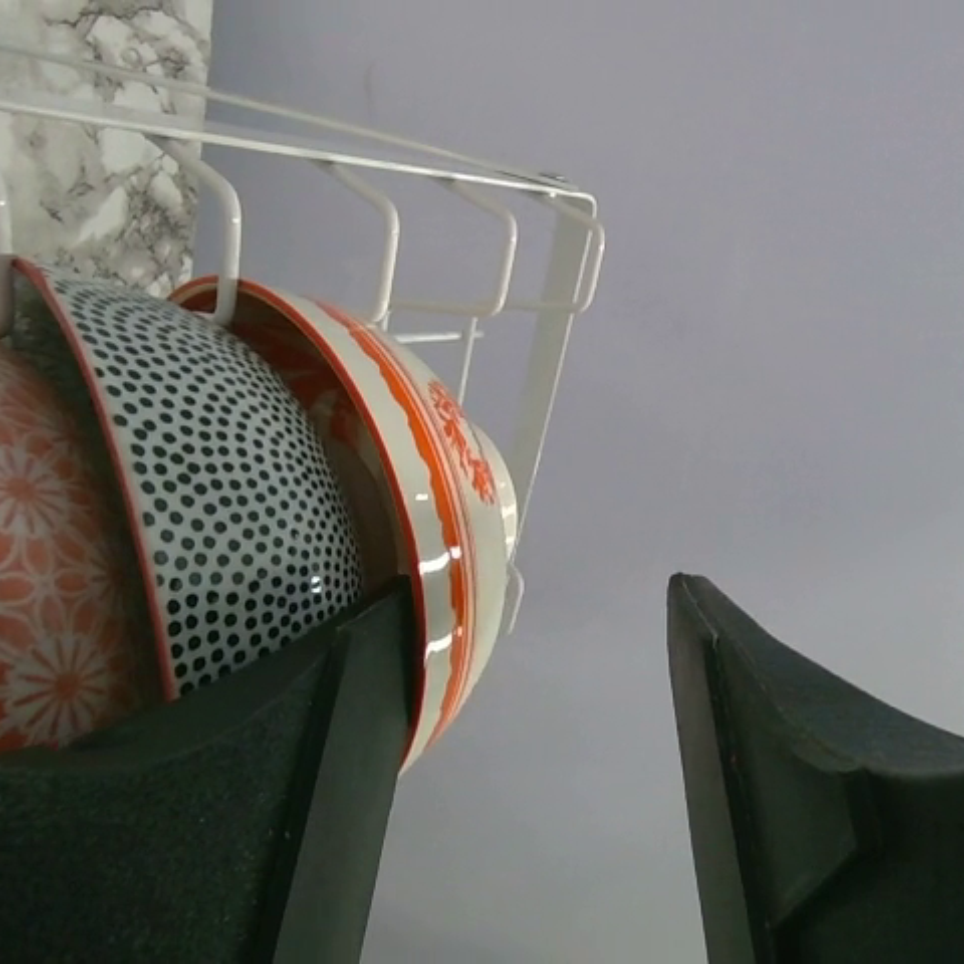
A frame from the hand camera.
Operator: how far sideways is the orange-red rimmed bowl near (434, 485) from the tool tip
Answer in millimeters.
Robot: left: 18 millimeters
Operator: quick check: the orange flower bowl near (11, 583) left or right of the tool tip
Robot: left
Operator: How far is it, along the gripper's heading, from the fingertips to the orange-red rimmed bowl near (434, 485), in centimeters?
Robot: 0.6 centimeters
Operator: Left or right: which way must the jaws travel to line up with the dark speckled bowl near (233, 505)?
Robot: left
